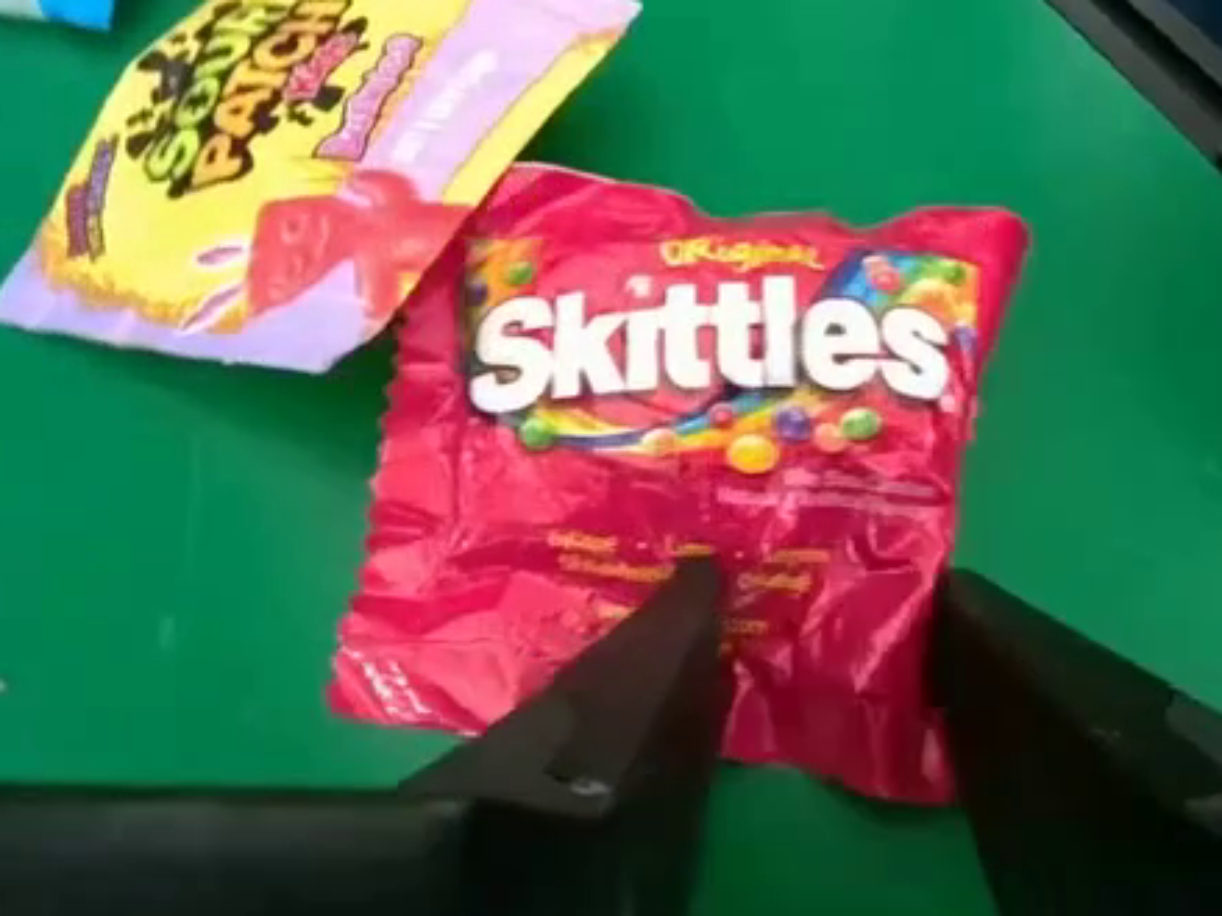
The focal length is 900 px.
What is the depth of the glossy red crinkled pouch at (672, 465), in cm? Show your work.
Real size ~ 7.1 cm
Opposite edges: (385, 425), (956, 506)
Size in the image = sqrt((956 - 385)**2 + (506 - 425)**2) = 577 px
Depth = focal length * real size / size in the image = 900 * 7.1 / 577 = 11.1 cm
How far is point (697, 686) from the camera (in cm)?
8.3
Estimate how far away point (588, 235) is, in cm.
12.1
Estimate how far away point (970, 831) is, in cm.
9.8
